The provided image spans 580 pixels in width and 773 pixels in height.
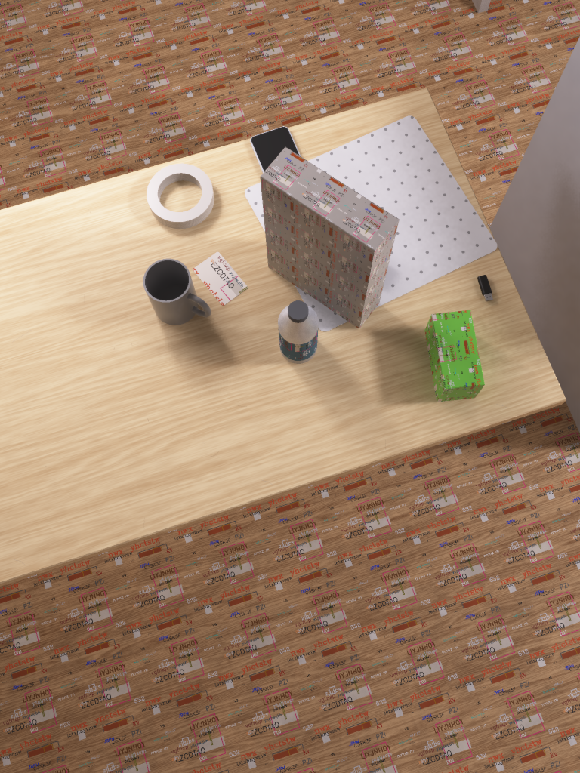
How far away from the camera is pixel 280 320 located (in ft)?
3.882

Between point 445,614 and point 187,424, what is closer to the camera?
point 187,424

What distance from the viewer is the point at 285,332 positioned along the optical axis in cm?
117.8

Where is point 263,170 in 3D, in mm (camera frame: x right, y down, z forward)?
(-47, -376, 1378)

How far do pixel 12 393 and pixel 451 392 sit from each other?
2.292ft

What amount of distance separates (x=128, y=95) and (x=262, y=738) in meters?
1.768

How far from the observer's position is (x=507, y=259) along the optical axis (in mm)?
2099

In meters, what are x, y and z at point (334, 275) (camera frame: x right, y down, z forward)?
(0.066, -0.165, 1.182)

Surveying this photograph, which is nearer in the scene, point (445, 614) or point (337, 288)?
point (337, 288)

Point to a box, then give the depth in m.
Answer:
(325, 236), 1.087 m

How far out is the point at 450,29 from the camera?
2352mm

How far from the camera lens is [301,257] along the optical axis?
47.40 inches

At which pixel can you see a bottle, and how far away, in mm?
[298,332], 1170 mm

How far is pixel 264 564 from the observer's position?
1.903 meters

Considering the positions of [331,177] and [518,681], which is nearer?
[331,177]

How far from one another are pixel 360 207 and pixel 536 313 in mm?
1114

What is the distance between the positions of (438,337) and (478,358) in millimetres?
68

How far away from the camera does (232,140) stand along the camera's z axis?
7.384 ft

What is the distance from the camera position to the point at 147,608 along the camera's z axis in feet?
6.156
